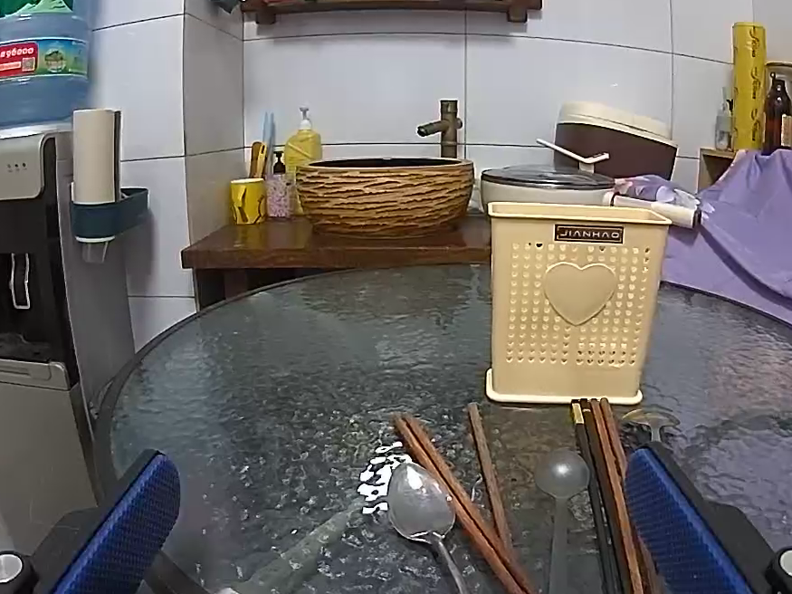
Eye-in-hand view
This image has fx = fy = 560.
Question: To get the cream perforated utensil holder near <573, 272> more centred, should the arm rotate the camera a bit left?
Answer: no

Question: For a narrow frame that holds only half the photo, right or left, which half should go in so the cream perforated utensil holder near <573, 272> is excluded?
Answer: left

